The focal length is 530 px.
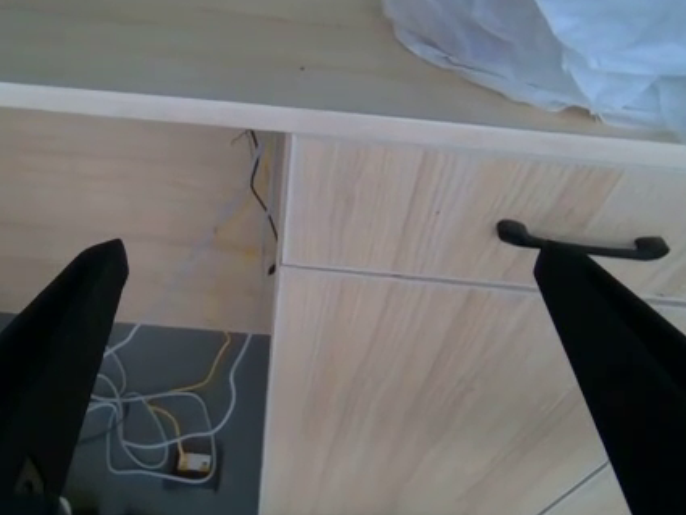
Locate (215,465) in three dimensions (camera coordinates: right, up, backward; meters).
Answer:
(-0.266, -0.435, -1.087)

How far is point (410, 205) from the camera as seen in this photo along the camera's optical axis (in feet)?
1.33

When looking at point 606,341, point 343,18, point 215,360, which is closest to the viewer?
point 606,341

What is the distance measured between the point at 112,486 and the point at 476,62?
1.05 meters

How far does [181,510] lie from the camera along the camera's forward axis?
103.4cm

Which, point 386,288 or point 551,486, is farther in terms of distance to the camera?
point 551,486

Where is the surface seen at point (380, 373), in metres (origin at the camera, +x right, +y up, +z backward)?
(0.038, -0.125, -0.573)

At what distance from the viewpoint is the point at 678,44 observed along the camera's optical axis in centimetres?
30.6

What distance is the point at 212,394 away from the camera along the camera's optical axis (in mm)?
1182

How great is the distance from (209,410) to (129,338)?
10.69 inches

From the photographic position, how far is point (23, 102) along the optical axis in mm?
328

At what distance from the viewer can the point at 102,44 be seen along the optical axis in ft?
1.22

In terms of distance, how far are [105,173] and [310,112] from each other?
0.73m

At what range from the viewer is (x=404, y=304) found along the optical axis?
487mm

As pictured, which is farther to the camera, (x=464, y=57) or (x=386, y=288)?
(x=386, y=288)

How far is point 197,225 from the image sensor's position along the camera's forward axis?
3.401ft

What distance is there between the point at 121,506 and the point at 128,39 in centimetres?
96.1

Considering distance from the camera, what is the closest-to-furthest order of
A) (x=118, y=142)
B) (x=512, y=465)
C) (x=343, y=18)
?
(x=343, y=18) → (x=512, y=465) → (x=118, y=142)

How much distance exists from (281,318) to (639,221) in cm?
30.0

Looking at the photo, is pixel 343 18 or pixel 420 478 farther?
pixel 420 478

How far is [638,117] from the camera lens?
0.35 m

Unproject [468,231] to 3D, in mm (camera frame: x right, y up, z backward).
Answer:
(95, 19, -425)
